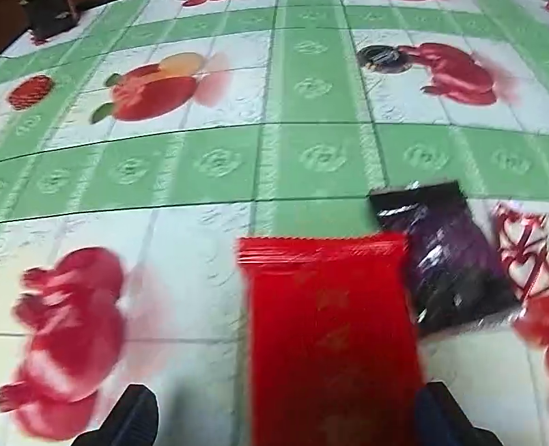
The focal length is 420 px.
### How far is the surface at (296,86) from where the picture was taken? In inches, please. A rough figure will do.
10in or so.

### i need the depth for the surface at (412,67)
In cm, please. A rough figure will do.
26cm, roughly.

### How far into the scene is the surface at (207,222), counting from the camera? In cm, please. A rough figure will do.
It's 18cm away.

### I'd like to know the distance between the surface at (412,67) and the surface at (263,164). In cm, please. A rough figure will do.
I get 14cm.

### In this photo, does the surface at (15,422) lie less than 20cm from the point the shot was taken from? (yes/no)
yes

